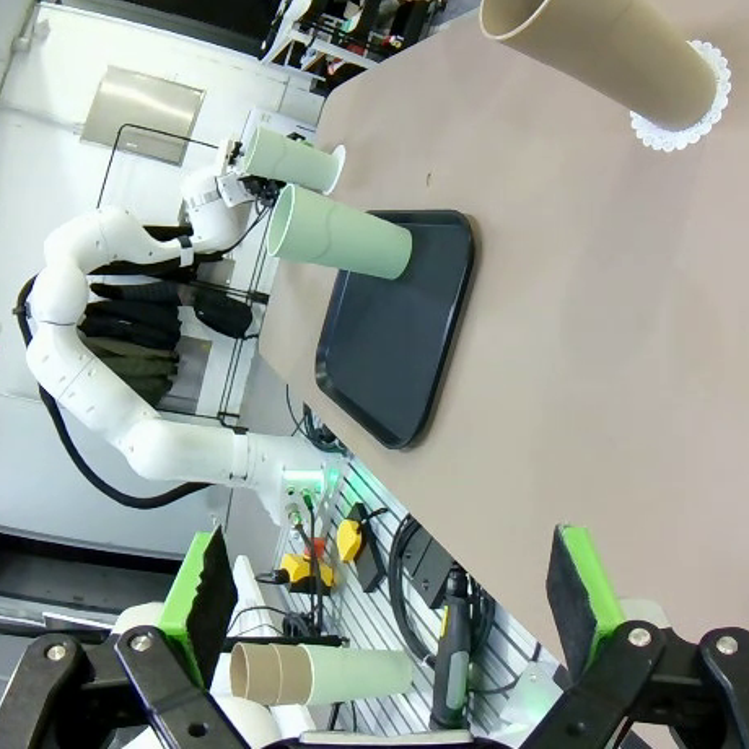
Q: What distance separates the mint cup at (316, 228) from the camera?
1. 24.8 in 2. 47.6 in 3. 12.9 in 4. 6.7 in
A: 1
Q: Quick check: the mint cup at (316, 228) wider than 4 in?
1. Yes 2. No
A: 2
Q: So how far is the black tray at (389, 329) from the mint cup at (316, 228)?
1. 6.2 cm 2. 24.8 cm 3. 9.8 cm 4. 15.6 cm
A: 4
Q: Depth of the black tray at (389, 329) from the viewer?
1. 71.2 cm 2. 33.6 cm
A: 1
